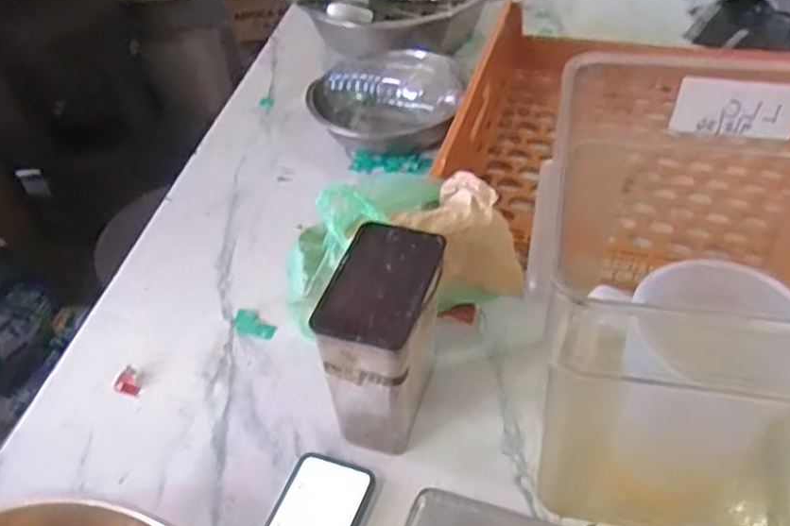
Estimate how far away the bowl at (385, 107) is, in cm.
98.7
